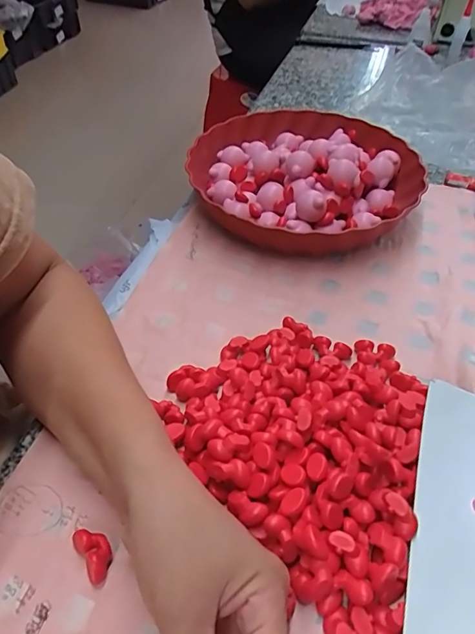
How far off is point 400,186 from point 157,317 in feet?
1.021

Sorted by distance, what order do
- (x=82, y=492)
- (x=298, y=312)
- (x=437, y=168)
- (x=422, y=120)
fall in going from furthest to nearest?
(x=422, y=120)
(x=437, y=168)
(x=298, y=312)
(x=82, y=492)

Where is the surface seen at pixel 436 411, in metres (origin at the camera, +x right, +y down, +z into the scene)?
(0.134, 0.064, 0.316)

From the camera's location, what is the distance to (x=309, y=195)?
443mm

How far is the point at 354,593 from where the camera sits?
249 millimetres

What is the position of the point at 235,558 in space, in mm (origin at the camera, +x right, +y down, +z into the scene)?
(-1, 111, 217)

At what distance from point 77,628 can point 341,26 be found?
4.026 ft

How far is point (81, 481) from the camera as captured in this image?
1.004 ft

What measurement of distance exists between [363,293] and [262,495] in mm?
219

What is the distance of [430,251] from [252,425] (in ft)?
0.918

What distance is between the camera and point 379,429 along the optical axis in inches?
12.26

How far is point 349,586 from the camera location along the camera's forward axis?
0.250 m

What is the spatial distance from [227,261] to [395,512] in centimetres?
27.2

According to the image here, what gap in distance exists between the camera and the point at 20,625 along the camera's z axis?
25.2 cm

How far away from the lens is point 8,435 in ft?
1.159

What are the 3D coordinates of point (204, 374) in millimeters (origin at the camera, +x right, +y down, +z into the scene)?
(-24, 42, 348)

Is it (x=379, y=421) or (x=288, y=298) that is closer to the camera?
(x=379, y=421)

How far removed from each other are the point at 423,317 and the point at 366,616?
0.246 metres

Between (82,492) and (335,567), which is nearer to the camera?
(335,567)

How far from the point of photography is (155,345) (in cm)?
38.6

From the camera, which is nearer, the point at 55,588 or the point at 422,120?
the point at 55,588

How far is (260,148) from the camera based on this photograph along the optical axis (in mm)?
554

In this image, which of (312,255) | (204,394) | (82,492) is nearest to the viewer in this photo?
(82,492)
